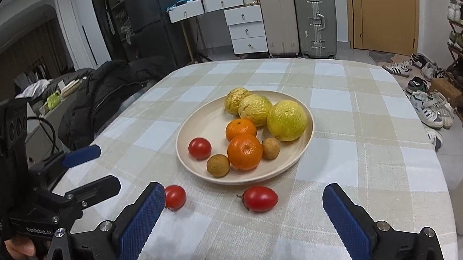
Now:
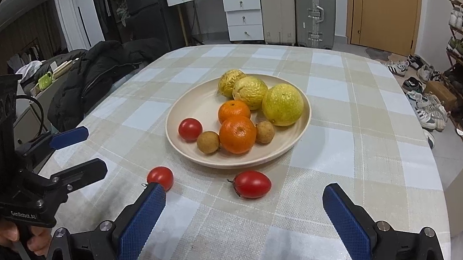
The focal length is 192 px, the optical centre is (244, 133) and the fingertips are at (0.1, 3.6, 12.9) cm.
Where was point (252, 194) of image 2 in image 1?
[260, 208]
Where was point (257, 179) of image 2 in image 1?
[265, 194]
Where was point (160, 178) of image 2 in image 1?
[173, 196]
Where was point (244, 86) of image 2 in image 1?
[249, 105]
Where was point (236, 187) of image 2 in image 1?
[245, 202]
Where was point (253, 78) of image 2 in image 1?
[257, 96]
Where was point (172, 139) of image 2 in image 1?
[183, 158]
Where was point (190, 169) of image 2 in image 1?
[201, 186]
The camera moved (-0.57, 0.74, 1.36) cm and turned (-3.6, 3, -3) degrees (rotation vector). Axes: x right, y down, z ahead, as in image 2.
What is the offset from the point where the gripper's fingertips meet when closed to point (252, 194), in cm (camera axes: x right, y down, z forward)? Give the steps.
Same point in image 1: (260, 208)
Lens distortion: small
With the camera's turn undone = (260, 208) rotated by (3.6, -3, 3) degrees = (246, 195)
Disparity in x = 246 - 252 = -6 px, too small to triangulate
Estimated depth ~ 20.0 cm
Right of the camera ~ 0.9 cm
Down from the camera ~ 6.7 cm
Offset = (right, down, depth) - fingertips = (0.9, 6.7, 20.0) - (0.1, 3.6, 12.9) = (0.8, 3.1, 7.1) cm
Between the fingers? no
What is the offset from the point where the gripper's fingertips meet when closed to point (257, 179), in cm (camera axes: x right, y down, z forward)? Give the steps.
Same point in image 1: (265, 194)
Lens distortion: small
With the camera's turn undone = (265, 194) rotated by (3.6, -3, 3) degrees = (252, 181)
Disparity in x = 252 - 257 = -5 px, too small to triangulate
Estimated depth ~ 20.2 cm
Right of the camera ~ 1.5 cm
Down from the camera ~ 5.0 cm
Offset = (right, down, depth) - fingertips = (1.5, 5.0, 20.2) - (0.1, 3.6, 12.9) = (1.4, 1.4, 7.3) cm
Between the fingers? no
